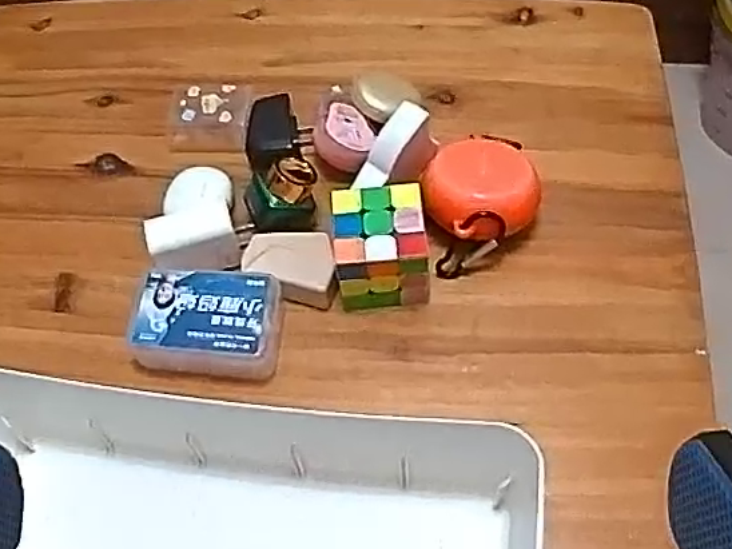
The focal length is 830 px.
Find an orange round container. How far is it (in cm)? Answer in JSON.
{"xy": [480, 186], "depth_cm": 50.2}
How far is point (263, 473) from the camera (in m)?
0.450
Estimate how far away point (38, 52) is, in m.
0.686
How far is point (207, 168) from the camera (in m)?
0.561
